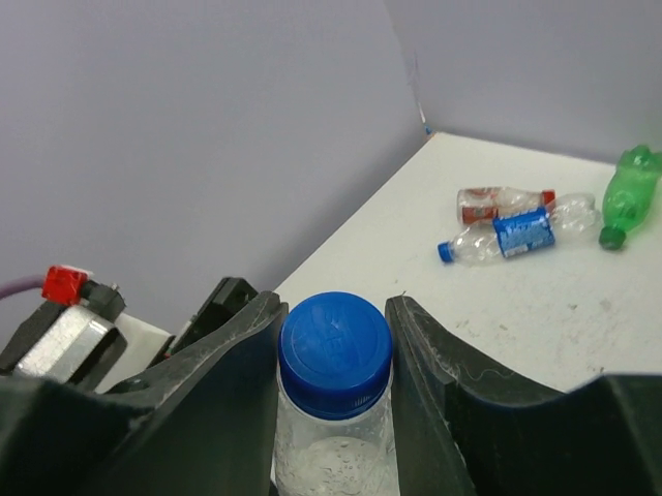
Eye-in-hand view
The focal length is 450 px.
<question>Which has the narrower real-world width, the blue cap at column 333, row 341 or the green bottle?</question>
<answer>the blue cap</answer>
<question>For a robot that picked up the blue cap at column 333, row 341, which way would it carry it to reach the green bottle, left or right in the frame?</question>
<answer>right</answer>
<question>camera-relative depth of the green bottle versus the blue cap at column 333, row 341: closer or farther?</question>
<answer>farther</answer>
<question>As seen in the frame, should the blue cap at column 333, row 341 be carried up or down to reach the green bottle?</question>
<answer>up</answer>
